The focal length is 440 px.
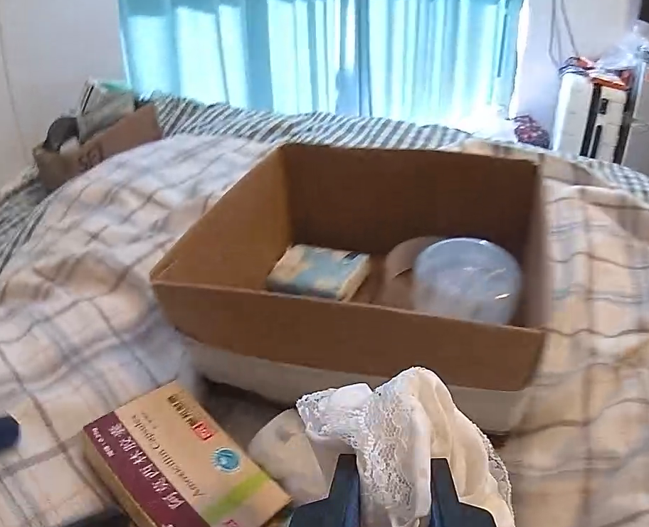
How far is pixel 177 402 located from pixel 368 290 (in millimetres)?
183

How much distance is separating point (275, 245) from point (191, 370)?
134mm

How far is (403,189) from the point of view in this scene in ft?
1.168

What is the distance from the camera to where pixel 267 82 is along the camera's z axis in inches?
65.86

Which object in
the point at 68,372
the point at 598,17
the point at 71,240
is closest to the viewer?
the point at 68,372

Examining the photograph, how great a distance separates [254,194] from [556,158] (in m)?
0.367

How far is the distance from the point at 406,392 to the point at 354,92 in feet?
8.221

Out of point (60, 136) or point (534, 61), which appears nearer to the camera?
point (60, 136)

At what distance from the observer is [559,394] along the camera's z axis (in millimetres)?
249

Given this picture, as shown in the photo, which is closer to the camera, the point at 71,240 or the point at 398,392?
the point at 398,392

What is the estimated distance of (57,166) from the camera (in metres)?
0.643

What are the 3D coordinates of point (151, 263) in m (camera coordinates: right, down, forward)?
(-0.149, -0.005, 0.360)

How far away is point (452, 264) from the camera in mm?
247

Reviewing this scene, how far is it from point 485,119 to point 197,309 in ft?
6.104

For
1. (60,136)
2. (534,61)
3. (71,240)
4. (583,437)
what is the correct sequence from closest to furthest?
(583,437)
(71,240)
(60,136)
(534,61)

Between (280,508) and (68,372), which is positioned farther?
(68,372)

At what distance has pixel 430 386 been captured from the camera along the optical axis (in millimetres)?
119

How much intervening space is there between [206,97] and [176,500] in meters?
1.356

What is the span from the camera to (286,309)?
0.703 feet

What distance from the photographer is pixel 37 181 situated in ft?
2.343

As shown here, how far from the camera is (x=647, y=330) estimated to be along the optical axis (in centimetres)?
27.1

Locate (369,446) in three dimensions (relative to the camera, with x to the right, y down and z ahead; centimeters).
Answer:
(1.1, 4.7, 10.6)

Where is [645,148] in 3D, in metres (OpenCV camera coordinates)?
(1.375, -0.599, 1.542)
